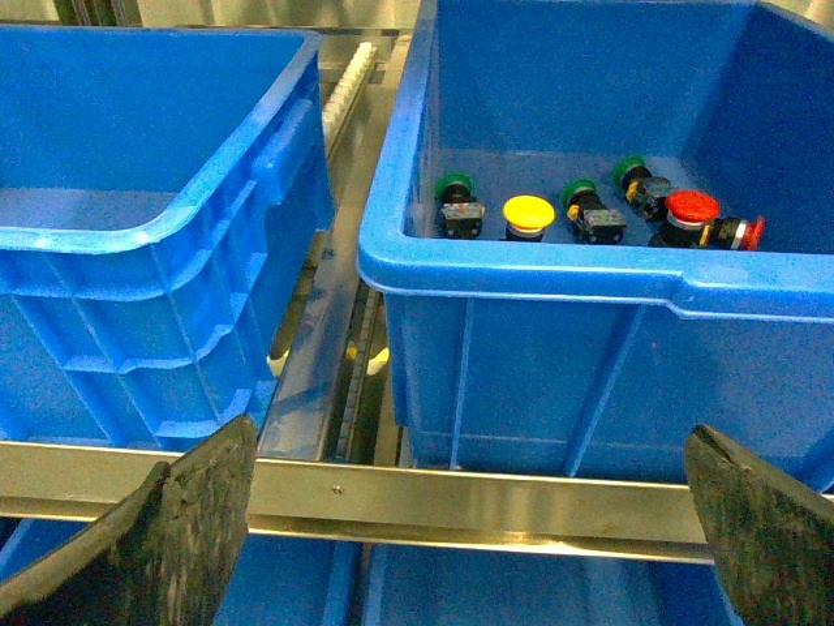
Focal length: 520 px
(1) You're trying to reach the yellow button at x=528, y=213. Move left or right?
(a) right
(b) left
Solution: a
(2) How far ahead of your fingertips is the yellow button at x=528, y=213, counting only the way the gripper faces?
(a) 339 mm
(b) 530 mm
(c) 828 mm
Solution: a
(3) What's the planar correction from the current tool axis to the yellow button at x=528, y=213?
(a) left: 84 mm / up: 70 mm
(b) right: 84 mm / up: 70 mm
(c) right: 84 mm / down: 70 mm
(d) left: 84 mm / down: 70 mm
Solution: c
